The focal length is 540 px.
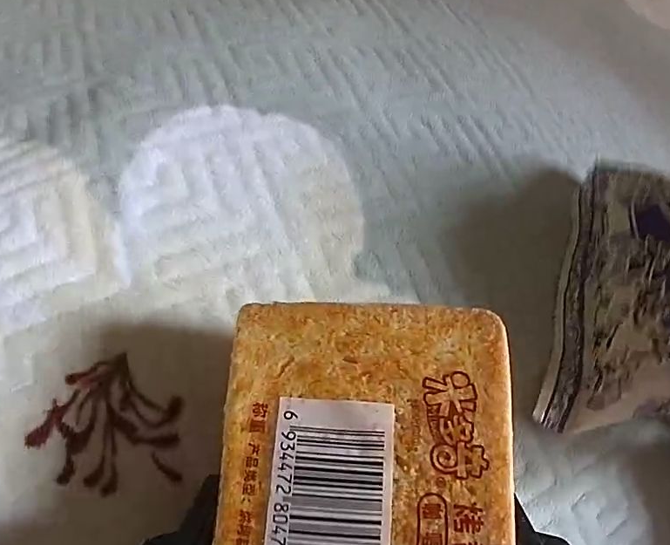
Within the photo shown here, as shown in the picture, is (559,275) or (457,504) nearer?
(457,504)

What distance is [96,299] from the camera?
0.14 m

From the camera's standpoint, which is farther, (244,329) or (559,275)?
(559,275)

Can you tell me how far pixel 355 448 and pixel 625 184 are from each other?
0.486ft

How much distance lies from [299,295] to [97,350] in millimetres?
57

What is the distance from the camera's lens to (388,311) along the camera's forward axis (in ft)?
0.36

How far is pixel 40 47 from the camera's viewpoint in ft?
0.59

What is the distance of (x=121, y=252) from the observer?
14.4 cm

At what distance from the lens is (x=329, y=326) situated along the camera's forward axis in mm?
107

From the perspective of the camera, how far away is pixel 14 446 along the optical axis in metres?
0.11

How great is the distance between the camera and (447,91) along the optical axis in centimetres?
21.7

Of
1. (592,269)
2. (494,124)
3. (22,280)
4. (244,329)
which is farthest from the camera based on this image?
(494,124)

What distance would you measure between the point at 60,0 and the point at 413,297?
20.2 centimetres

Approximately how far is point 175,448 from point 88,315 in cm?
4.3

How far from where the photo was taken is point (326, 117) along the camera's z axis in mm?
189

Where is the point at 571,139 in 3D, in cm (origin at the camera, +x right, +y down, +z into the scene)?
(10.8, -6.4, 22.6)

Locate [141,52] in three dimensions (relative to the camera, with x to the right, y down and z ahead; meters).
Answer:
(-0.074, -0.087, 0.187)

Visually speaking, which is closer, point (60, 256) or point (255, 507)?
point (255, 507)

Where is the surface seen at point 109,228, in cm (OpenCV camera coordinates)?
(-6.5, -1.4, 14.6)

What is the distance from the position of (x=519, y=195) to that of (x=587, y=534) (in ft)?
0.40

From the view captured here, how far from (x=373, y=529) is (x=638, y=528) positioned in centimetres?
11.2

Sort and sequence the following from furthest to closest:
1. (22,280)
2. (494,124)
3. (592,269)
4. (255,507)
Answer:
(494,124) → (592,269) → (22,280) → (255,507)

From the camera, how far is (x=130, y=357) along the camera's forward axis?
130mm
